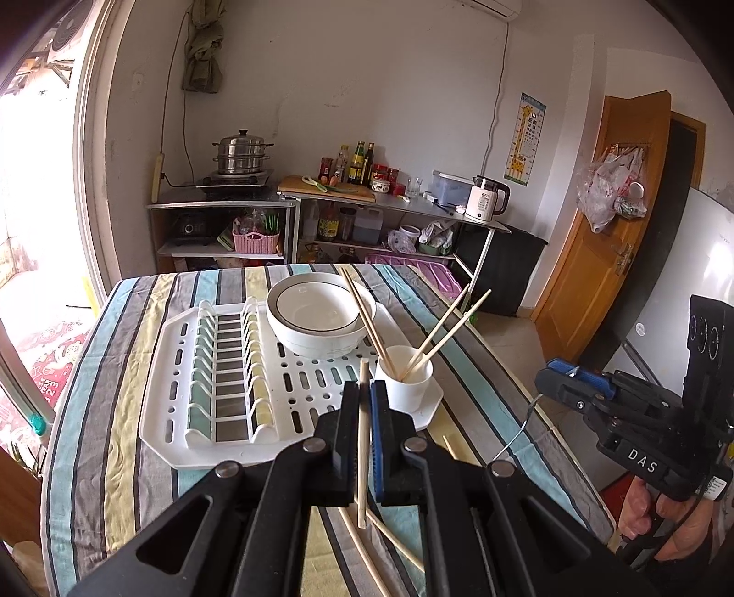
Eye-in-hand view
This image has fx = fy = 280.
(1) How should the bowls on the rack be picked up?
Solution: Grip them gently by the rim and keep them level so they don't slip or chip.
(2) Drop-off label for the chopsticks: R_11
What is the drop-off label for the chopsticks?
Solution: The drop-off label for the chopsticks is R_11.
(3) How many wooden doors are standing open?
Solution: One wooden door
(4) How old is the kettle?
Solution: I can't tell the kettle's age from a photo.
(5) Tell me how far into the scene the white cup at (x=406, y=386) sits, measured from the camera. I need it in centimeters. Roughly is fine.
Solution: 31 centimetres from the camera.
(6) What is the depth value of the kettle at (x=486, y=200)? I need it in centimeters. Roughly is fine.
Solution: 123 centimetres from the camera.
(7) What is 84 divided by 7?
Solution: It's 12
